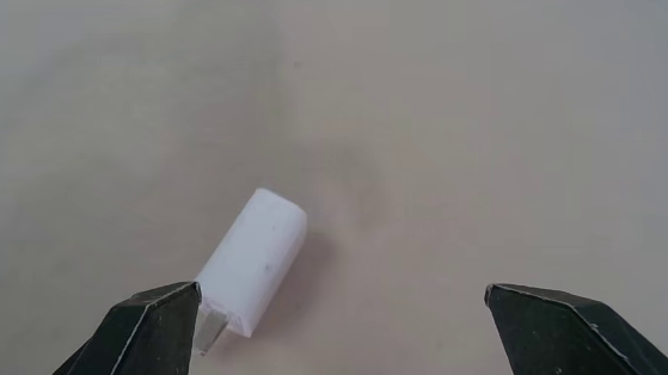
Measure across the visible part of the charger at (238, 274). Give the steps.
True span ≈ 2.6 cm
Opposite edges: (211, 258), (273, 294)
Span in pixels = sqrt((273 - 211)^2 + (294 - 258)^2) = 72 px
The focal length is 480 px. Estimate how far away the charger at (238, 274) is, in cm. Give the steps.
Distance from the camera = focal length * true span / span in pixels = 480 * 2.6 / 72 = 17.3 cm
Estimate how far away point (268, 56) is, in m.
0.25
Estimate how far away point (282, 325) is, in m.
0.19
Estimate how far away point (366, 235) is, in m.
0.21
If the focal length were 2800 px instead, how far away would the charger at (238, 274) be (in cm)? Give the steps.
Distance from the camera = focal length * true span / span in pixels = 2800 * 2.6 / 72 = 101.1 cm
